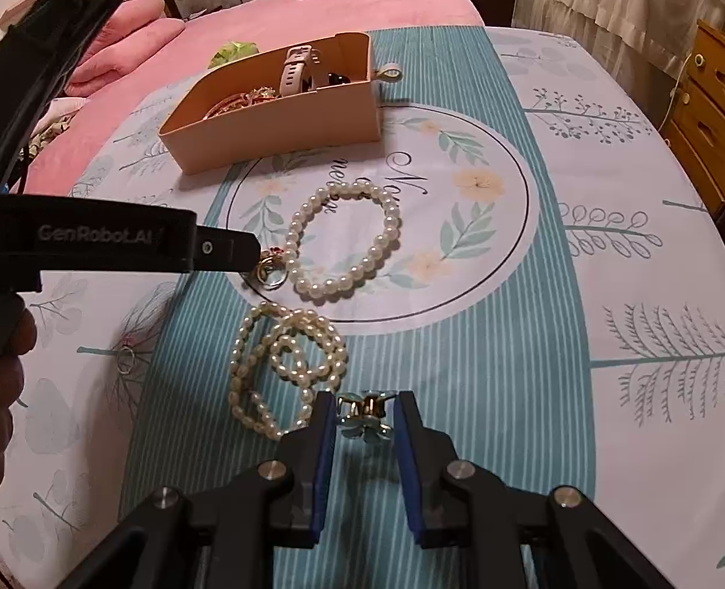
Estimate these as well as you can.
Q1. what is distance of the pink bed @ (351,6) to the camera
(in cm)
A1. 90.0

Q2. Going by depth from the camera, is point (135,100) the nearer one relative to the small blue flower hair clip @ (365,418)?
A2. no

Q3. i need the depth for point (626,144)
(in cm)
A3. 20.8

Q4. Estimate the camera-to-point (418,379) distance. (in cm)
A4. 15.0

